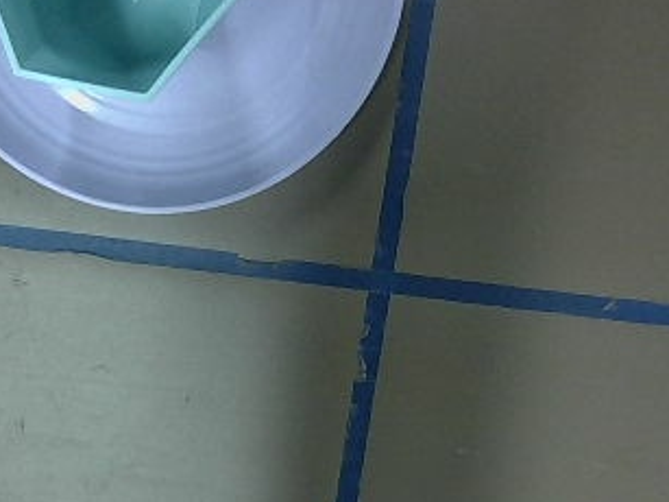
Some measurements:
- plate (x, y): <293, 49>
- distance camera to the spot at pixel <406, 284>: 45.4 centimetres
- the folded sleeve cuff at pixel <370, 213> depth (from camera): not in the image
